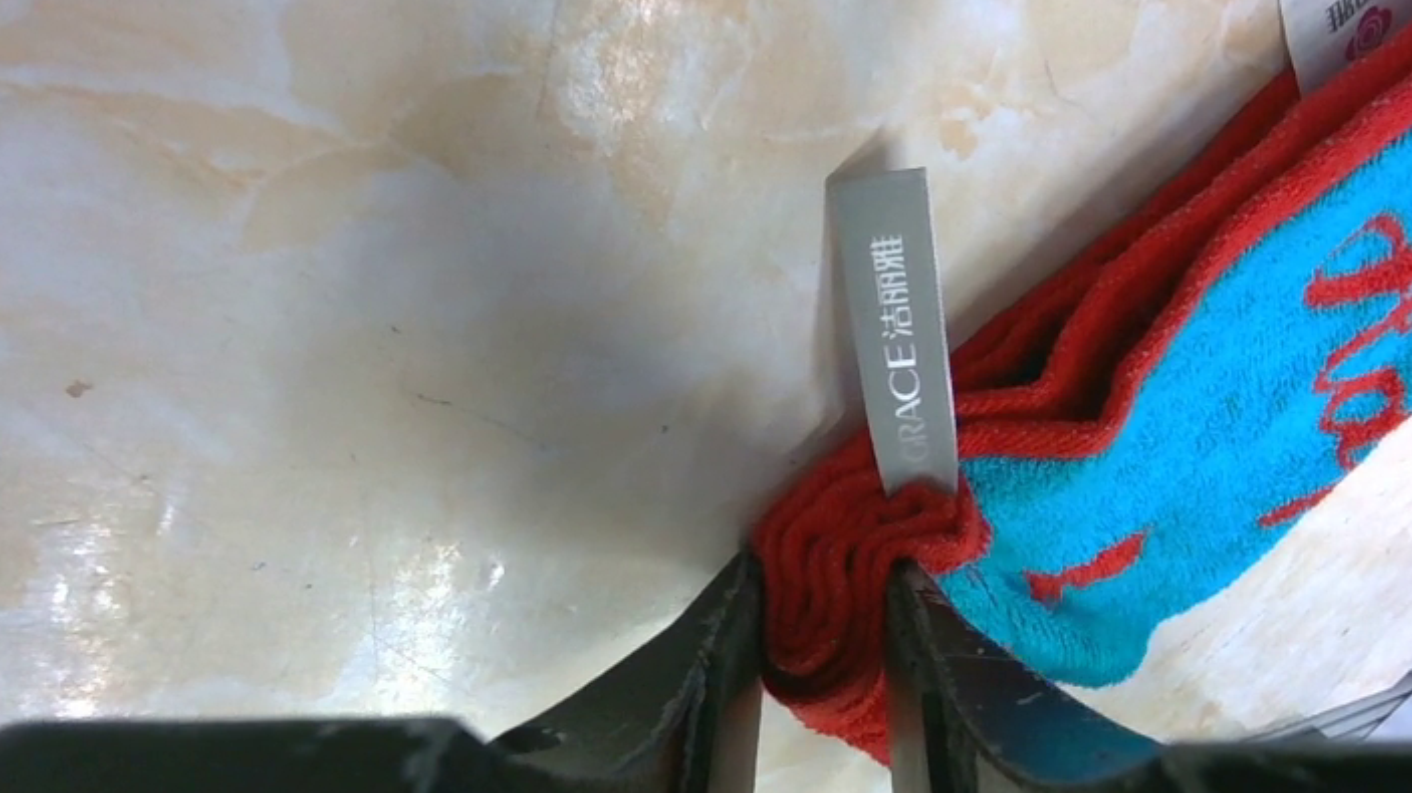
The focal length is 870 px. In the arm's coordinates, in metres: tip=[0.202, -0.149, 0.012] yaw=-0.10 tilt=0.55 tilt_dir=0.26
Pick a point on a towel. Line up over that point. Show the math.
Towel: at (1204, 370)
Going straight down, the gripper lands at: (819, 574)
Offset right in the picture ≈ 0.079 m
Offset up in the picture ≈ 0.020 m
Picture right, in the arm's axes = (cos(yaw), sin(yaw)) = (cos(-0.10), sin(-0.10)) = (0.995, -0.100)
Picture up, in the arm's axes = (-sin(yaw), cos(yaw)) = (0.100, 0.995)
Move = offset right * picture right + offset up * picture up = 0.079 * (0.995, -0.100) + 0.020 * (0.100, 0.995) = (0.081, 0.012) m
Goal = tip + move = (0.202, -0.149) + (0.081, 0.012) = (0.283, -0.137) m
Length of the move = sqrt(0.081^2 + 0.012^2) = 0.082 m
Lined up already (within 0.02 m)? 0.082 >= 0.02, so no
